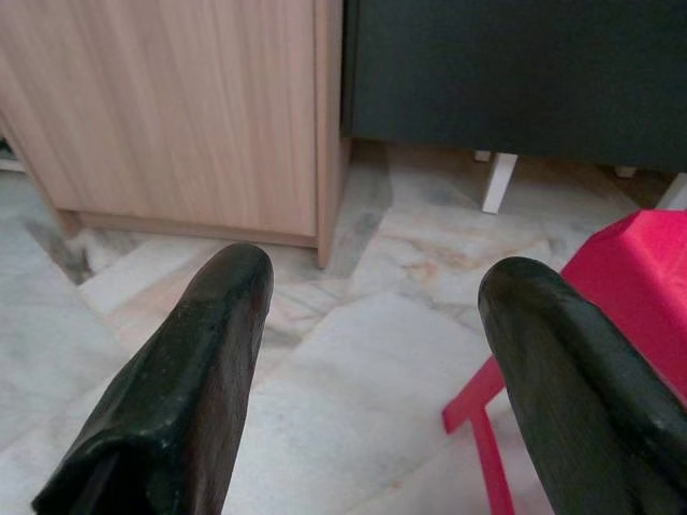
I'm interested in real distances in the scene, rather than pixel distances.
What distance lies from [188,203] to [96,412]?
2.722 feet

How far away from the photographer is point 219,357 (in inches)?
2.58

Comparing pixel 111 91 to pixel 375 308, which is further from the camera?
pixel 375 308

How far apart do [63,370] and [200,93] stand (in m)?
0.515

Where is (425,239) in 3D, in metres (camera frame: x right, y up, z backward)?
(0.186, 0.049, -0.986)

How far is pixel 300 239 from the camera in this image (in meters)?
0.883

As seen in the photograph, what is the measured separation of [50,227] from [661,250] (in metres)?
1.103

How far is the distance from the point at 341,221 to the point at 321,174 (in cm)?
27.7

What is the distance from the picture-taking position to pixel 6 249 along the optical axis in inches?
35.94

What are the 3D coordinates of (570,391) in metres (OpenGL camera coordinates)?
(0.036, -0.020, -0.067)

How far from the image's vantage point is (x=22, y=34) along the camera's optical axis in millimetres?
635

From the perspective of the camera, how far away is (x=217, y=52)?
61.7cm

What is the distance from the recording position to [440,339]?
800mm

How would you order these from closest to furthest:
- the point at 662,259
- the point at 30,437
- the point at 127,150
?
1. the point at 662,259
2. the point at 30,437
3. the point at 127,150

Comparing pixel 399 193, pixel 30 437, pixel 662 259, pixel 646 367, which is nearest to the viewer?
pixel 646 367

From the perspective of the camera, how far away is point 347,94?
810 mm

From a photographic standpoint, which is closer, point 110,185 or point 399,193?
point 110,185

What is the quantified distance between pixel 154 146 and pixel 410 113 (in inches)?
18.59

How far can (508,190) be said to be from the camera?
3.745ft

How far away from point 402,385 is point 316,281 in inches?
10.84

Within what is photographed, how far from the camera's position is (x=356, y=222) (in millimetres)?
1016

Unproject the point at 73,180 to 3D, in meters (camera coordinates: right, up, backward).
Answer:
(-0.523, 0.157, -0.829)

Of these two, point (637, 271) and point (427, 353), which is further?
point (427, 353)
